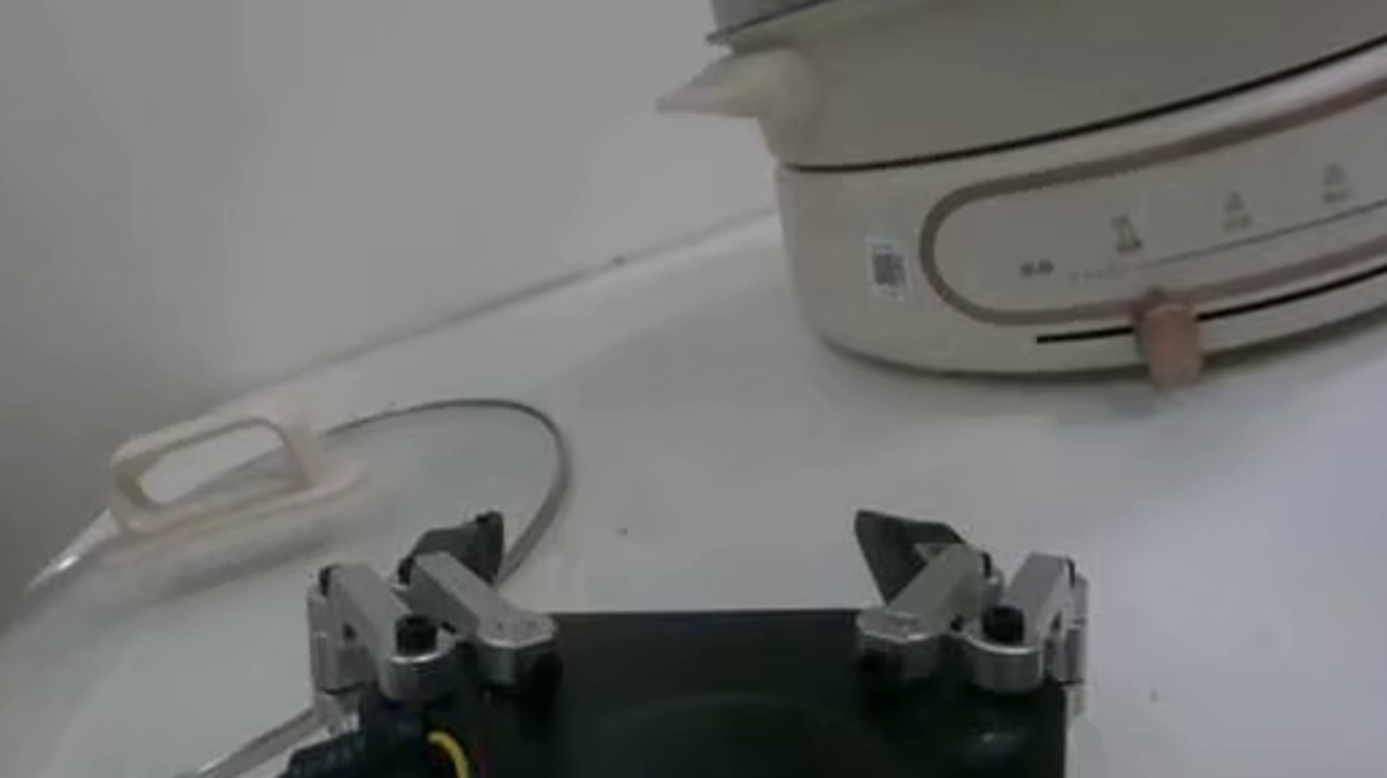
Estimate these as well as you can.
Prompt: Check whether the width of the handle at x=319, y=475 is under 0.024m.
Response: no

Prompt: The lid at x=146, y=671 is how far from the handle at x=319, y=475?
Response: 0.095m

